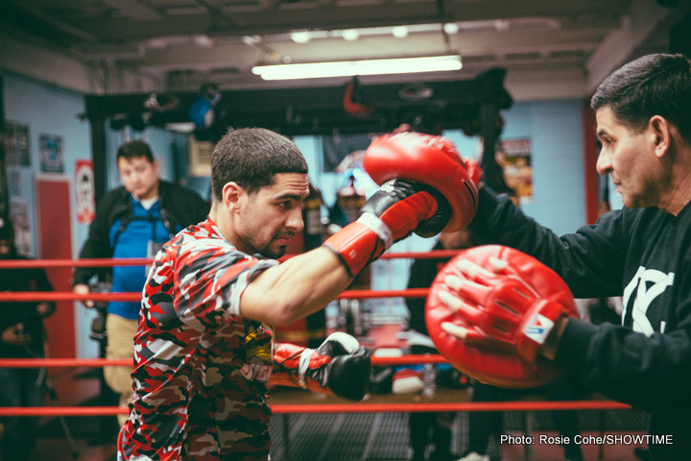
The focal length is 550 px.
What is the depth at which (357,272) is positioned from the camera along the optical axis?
1.02m

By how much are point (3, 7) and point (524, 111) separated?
7.53 meters

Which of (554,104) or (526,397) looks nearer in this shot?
(526,397)

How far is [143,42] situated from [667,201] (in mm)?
7063

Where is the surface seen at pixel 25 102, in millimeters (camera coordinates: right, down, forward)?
(-3444, -1379, 5871)

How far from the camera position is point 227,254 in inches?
41.5

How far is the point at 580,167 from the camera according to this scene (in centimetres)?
926

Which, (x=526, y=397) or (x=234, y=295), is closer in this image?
(x=234, y=295)

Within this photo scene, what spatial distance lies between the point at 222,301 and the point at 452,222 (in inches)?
24.1

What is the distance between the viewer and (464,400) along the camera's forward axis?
11.2 feet

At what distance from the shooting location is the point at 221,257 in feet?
3.43

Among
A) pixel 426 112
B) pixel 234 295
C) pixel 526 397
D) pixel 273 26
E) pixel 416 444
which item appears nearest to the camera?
pixel 234 295

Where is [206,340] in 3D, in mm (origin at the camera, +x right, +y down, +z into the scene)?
(-303, 240, 1192)

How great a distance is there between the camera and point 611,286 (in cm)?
146

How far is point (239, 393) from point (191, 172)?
9447 millimetres

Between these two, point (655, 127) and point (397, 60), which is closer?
point (655, 127)

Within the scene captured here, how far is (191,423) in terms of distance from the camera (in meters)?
1.22

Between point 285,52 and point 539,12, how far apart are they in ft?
11.8

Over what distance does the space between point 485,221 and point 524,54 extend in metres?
7.64

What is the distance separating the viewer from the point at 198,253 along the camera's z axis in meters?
1.07

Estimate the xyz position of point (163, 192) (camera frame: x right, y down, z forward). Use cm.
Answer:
(-110, -23, 330)

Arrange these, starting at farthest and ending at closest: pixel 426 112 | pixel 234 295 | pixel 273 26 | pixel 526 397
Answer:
pixel 273 26 > pixel 426 112 > pixel 526 397 > pixel 234 295

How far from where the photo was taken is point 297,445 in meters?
3.63
